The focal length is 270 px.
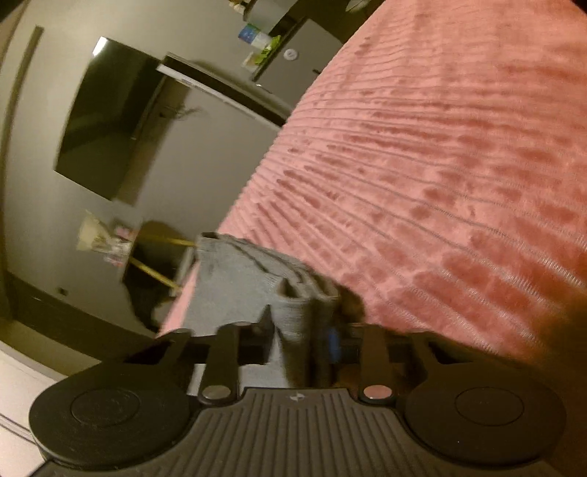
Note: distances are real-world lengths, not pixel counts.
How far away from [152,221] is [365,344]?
2126mm

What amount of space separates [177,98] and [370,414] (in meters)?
1.902

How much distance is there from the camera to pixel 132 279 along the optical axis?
1.855m

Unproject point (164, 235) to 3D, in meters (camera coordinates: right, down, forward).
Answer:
(-1.027, -0.095, 1.958)

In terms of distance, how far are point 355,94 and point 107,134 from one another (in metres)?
1.833

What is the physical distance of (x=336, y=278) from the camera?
0.579 feet

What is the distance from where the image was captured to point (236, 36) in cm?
122.8

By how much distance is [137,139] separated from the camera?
1.478 metres

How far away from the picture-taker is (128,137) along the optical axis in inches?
56.66

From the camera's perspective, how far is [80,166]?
1419mm

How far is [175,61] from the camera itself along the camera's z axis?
1.114m

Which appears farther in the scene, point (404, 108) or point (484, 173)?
point (404, 108)

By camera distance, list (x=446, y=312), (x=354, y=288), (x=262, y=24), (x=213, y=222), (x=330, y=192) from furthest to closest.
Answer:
(x=213, y=222) > (x=262, y=24) > (x=330, y=192) > (x=354, y=288) > (x=446, y=312)

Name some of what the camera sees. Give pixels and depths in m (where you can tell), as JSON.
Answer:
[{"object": "bedspread", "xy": [440, 165], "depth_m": 0.135}, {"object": "wall TV", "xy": [106, 117], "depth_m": 1.322}, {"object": "cabinet", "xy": [294, 73], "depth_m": 1.121}, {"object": "pants", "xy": [257, 272]}]

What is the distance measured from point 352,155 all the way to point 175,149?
1778 millimetres

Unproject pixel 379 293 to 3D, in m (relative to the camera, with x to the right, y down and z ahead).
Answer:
(0.047, 0.026, 0.143)

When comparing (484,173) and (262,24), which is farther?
(262,24)

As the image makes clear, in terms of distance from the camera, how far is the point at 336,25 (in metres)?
0.968
